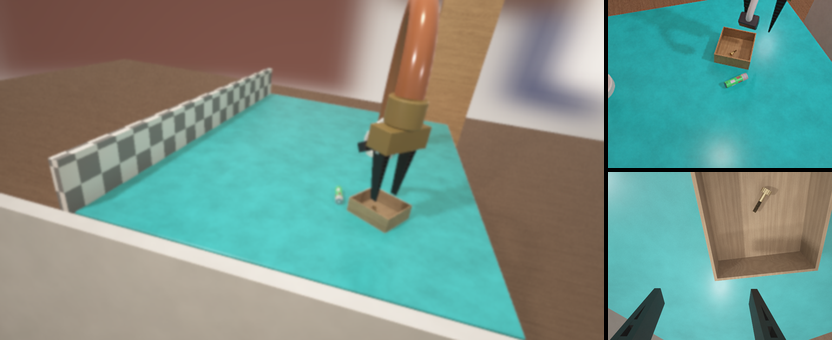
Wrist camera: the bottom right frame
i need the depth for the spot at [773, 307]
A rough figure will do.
about 9 in

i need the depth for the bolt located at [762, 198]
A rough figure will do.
about 5 in

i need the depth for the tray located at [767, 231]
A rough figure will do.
about 6 in

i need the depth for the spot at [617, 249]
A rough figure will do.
about 7 in

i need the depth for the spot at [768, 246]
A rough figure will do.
about 7 in

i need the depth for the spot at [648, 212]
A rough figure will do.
about 6 in

